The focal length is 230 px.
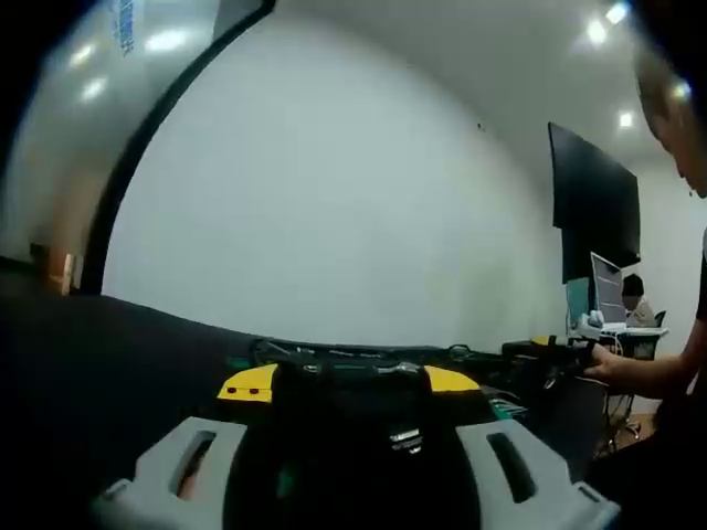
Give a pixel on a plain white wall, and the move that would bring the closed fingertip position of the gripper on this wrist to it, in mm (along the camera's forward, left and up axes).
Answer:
(331, 188), offset (625, 85, 303)

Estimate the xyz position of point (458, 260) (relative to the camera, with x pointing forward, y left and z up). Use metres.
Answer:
(1.033, -0.476, 0.019)

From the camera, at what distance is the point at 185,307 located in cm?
49.6

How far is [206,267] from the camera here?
0.538 metres

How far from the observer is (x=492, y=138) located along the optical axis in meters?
1.492

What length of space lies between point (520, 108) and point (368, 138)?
1.512 m

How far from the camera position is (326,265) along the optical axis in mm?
714

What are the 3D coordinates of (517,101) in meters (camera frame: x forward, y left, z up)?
(1.163, -1.248, 1.277)

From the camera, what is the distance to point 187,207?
0.518m

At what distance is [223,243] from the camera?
0.569 m

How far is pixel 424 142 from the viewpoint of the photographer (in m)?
1.021

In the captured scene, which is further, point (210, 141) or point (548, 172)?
point (548, 172)

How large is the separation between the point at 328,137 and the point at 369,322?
0.677m

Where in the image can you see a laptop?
(608, 289)

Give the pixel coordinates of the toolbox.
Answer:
[354, 387]

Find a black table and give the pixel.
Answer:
(99, 364)

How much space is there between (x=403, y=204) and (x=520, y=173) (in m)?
1.727

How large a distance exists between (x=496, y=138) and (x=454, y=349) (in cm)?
188.4

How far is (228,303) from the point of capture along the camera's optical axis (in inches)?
22.08

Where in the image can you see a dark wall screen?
[594, 204]

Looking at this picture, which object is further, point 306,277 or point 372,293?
point 372,293
